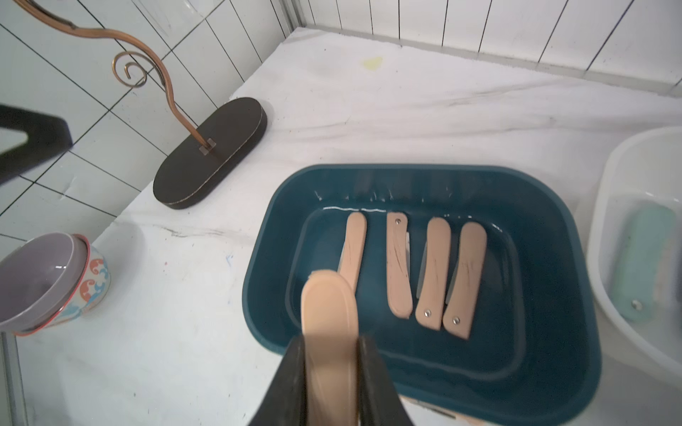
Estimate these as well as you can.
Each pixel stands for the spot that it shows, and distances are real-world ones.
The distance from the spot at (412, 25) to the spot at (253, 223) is 0.396 m.
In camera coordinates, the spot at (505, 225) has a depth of 0.220 m.
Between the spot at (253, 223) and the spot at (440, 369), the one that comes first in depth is the spot at (440, 369).
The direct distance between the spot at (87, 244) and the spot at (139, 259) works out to 0.060 m.
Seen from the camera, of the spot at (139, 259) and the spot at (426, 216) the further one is the spot at (139, 259).
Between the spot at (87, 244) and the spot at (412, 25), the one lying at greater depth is the spot at (412, 25).
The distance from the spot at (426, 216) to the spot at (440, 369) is 0.130 m.
